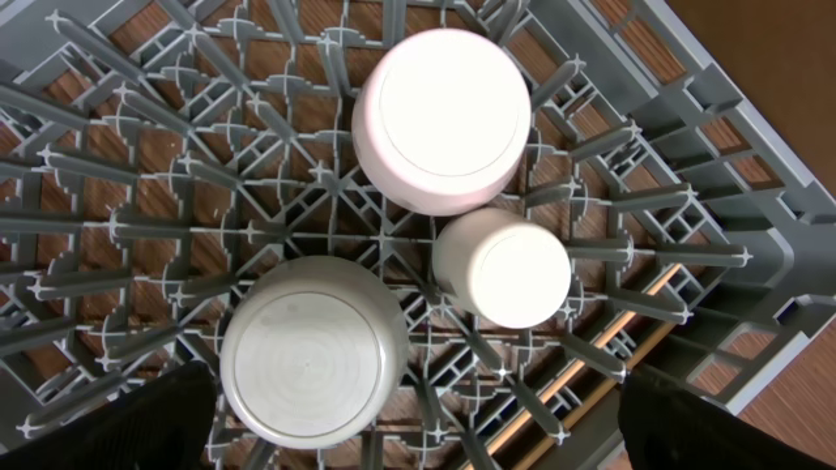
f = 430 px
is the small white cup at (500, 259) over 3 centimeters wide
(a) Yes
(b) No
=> a
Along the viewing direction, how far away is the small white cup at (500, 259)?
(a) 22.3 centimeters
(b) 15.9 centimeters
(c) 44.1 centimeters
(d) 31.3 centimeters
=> a
